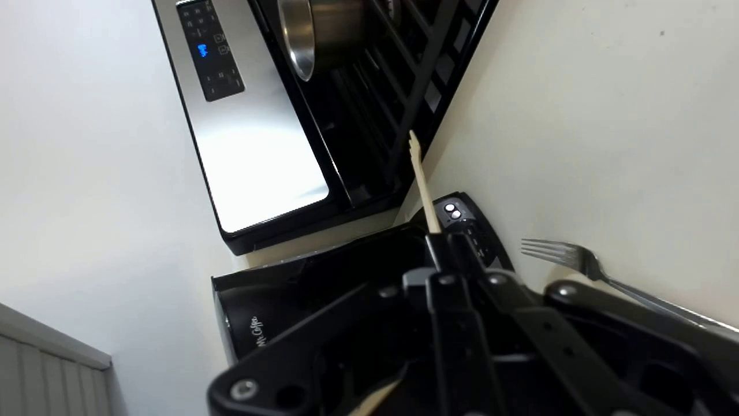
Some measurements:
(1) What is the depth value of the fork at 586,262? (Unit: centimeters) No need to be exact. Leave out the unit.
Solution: 36
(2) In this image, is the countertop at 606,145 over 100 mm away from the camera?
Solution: Yep.
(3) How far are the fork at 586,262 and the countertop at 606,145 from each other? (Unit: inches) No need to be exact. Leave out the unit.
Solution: 4
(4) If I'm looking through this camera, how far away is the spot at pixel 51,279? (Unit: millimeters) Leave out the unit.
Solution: 664
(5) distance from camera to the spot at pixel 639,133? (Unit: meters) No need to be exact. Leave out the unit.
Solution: 0.29
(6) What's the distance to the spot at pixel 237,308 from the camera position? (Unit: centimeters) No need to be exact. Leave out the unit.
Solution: 45
